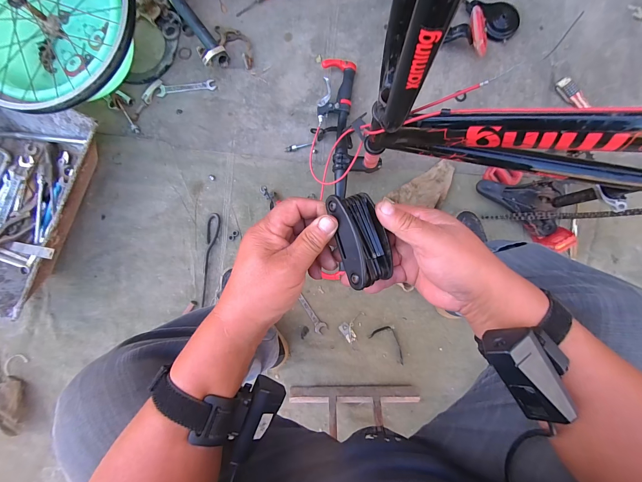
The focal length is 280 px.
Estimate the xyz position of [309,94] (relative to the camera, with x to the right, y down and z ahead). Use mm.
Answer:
(-29, -382, 735)

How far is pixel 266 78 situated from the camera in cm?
73.4

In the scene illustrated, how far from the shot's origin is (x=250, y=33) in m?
0.73

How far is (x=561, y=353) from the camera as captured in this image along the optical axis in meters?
0.21

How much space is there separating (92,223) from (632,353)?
982 millimetres

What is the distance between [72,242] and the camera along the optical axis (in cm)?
71.5

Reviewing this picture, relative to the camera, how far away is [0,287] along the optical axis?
2.146 feet

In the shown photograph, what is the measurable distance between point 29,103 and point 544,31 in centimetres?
121.8

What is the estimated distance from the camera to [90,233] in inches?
28.07

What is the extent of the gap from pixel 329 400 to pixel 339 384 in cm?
4.7

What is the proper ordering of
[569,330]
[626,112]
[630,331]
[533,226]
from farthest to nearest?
[533,226] > [626,112] > [630,331] > [569,330]

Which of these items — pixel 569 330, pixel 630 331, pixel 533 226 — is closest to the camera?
pixel 569 330

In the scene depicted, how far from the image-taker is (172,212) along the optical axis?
731mm

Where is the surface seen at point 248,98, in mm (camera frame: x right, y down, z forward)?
(-186, -368, 730)

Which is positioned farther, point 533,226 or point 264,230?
point 533,226

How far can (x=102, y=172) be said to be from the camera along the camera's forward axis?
720 mm

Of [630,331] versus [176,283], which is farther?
[176,283]

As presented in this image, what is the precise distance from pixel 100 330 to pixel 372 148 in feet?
2.59

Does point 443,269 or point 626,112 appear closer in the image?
point 443,269

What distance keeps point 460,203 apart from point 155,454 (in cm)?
76.7

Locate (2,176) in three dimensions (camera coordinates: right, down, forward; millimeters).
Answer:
(-772, -155, 685)

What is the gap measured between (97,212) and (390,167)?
758mm

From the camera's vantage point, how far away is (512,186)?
0.70 m
